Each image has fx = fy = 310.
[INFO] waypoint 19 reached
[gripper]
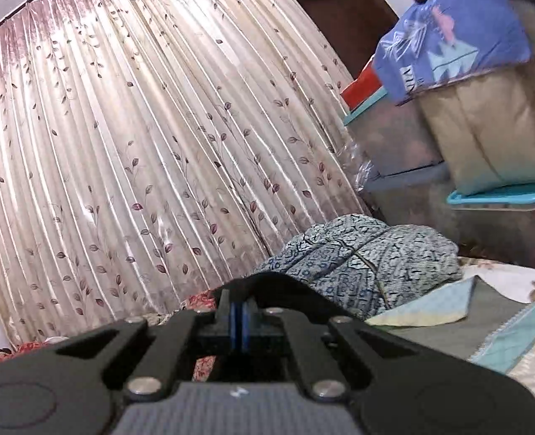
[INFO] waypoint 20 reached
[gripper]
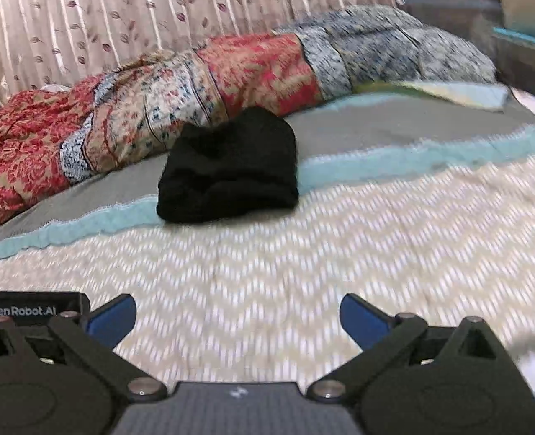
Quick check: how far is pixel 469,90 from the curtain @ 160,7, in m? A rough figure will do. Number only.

1.1

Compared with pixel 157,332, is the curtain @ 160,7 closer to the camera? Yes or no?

No.

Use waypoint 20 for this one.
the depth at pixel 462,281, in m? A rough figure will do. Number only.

0.2

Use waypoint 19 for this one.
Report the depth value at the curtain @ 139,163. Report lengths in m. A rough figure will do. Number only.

1.3

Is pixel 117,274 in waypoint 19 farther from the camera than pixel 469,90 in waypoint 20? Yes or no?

Yes.

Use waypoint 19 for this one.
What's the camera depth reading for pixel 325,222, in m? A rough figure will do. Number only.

1.4

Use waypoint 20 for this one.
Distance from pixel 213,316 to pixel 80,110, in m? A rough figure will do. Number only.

0.9

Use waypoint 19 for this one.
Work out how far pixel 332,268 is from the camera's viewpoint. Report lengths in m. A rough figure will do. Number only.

0.8

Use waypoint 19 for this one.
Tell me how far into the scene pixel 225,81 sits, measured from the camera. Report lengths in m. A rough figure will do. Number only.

1.3

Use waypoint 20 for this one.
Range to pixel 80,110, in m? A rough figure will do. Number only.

0.8

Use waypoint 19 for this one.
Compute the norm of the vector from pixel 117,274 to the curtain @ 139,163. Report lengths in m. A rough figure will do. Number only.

0.5

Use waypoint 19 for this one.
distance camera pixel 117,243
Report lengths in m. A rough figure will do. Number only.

1.2

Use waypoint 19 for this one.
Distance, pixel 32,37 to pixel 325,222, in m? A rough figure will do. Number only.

1.9

